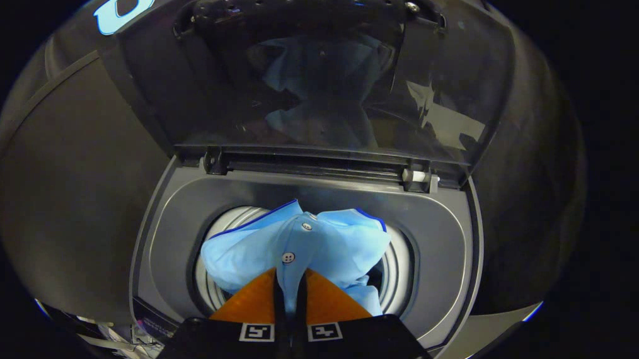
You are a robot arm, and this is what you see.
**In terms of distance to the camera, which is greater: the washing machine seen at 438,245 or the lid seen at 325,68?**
It's the washing machine.

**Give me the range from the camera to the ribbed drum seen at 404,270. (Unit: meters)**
0.221 meters, roughly.

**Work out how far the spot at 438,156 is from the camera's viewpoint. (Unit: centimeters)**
About 19.0 centimeters.

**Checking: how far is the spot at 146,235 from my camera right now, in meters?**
About 0.169 meters.

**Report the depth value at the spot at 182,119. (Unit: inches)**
The depth is 7.1 inches.

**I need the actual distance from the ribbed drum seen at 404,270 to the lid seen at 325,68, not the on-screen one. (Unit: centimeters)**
Around 26.0 centimeters, point to point.

